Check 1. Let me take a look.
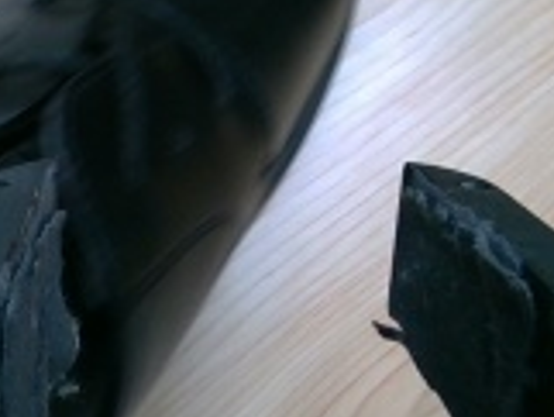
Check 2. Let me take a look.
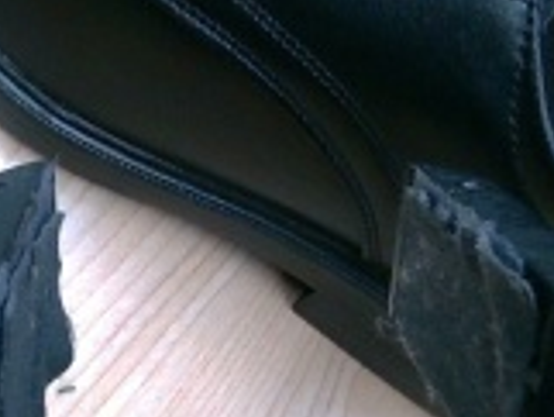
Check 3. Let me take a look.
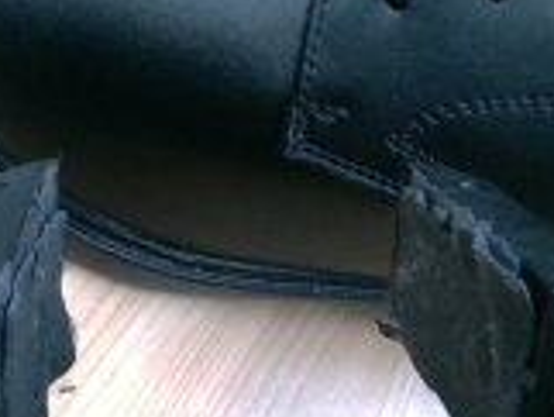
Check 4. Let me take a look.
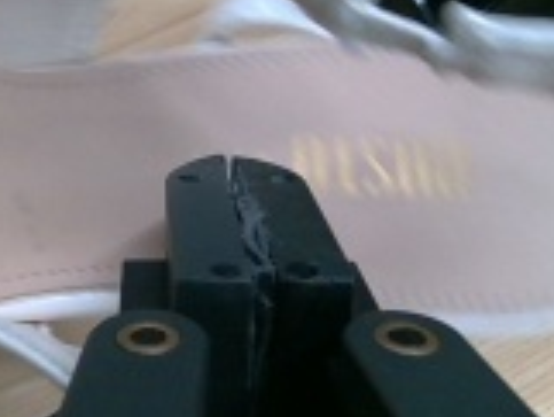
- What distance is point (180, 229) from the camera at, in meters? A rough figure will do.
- Depth: 0.09m.
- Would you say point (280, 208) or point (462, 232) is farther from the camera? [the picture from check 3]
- Point (280, 208) is farther.
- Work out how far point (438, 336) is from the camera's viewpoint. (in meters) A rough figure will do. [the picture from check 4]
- Approximately 0.08m.
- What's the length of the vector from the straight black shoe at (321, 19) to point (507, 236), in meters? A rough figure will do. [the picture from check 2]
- Looks like 0.07m.
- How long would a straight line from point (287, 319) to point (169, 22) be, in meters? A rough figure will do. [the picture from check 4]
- ~0.12m
